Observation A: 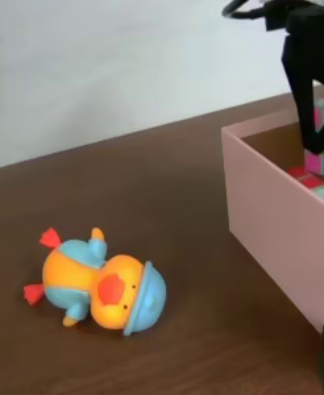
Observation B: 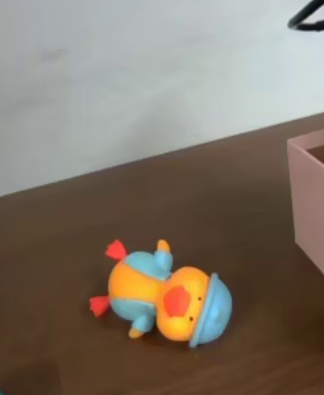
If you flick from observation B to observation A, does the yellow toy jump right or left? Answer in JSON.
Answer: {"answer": "left"}
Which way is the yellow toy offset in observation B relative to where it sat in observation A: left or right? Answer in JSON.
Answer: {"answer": "right"}
